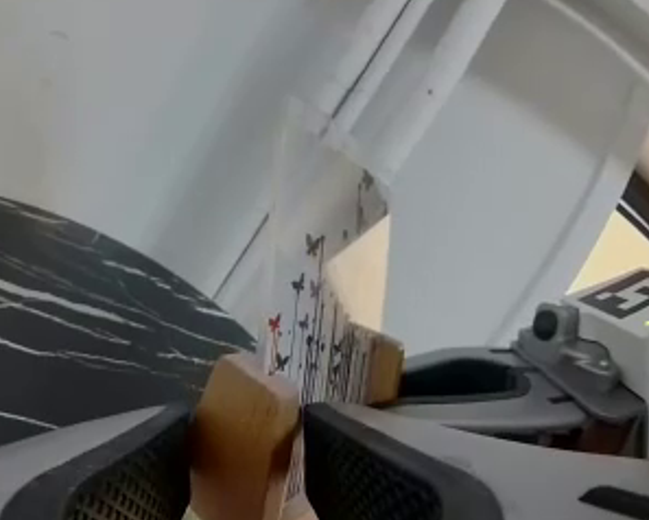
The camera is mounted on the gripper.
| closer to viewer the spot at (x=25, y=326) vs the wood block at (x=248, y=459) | wood block at (x=248, y=459) |
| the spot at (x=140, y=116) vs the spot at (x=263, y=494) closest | spot at (x=263, y=494) |
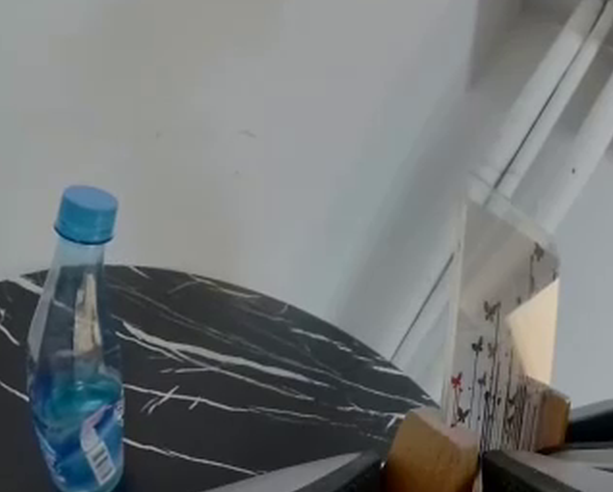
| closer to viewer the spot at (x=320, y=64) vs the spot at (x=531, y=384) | spot at (x=531, y=384) |
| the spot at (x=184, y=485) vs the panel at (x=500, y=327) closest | panel at (x=500, y=327) |
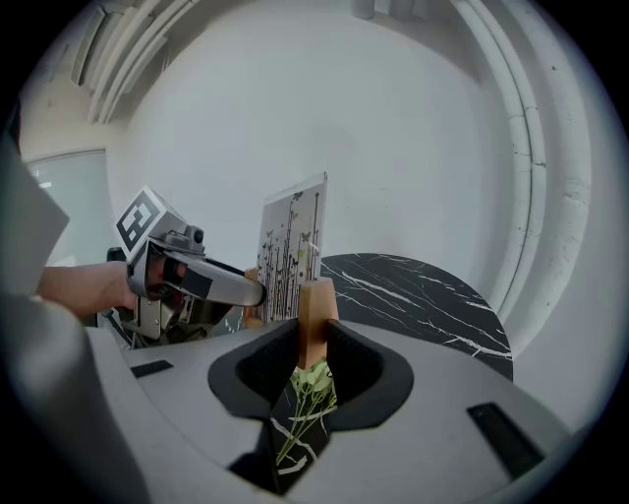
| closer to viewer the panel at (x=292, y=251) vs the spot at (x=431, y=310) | panel at (x=292, y=251) |
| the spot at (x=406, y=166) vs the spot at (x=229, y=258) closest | spot at (x=406, y=166) |
